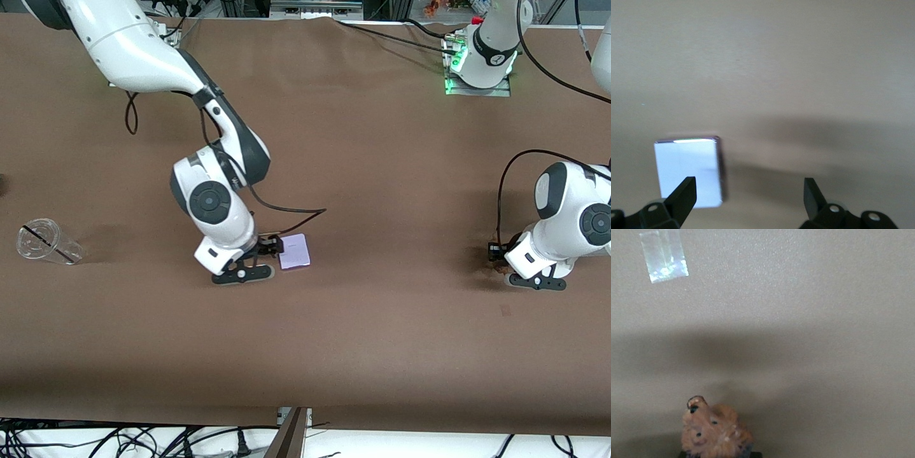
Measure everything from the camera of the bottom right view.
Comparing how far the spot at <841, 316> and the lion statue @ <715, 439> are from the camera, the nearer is the lion statue @ <715, 439>.
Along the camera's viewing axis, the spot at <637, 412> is 17.9 cm out.
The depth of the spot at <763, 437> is 19.4 cm.
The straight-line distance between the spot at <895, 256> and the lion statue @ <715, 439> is 15.9 cm.
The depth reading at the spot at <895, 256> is 19.0 cm.
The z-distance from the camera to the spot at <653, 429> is 18.2 cm.
